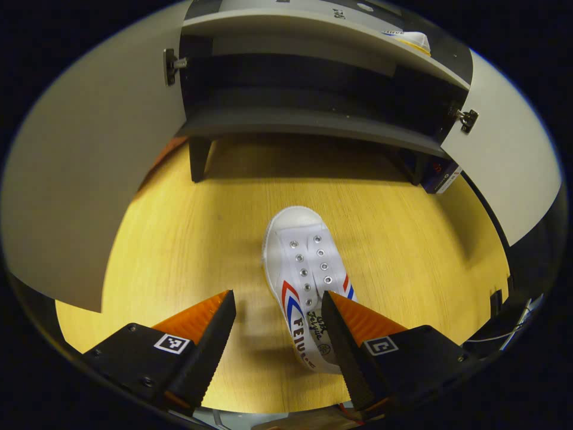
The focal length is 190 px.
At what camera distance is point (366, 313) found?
0.105m

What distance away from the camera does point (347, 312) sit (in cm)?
11.0

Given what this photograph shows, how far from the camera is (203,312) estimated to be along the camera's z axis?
10.6cm

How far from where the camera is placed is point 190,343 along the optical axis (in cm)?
6.4

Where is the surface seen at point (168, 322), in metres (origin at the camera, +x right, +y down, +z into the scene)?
(-0.074, 0.077, 0.085)

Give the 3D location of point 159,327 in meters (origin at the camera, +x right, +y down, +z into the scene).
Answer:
(-0.076, 0.077, 0.076)

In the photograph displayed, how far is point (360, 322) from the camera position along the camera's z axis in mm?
95

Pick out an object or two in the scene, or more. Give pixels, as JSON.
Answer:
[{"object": "wooden floor", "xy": [185, 239]}, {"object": "floor shoe", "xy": [304, 280]}, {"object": "cabinet", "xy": [310, 89]}]

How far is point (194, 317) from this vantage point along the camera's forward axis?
9.8 cm

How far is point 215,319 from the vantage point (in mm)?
100

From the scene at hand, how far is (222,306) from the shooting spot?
0.389 feet
